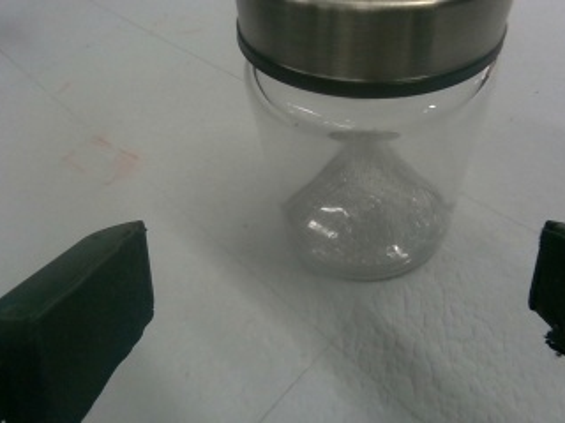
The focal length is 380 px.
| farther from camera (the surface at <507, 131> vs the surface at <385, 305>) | the surface at <507, 131> |
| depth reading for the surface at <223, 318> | 15.8 cm |
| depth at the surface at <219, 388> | 14.1 cm |
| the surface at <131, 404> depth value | 14.4 cm |
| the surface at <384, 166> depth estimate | 19.5 cm |
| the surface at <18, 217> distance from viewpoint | 21.3 cm |
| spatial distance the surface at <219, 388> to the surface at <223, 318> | 2.7 cm |
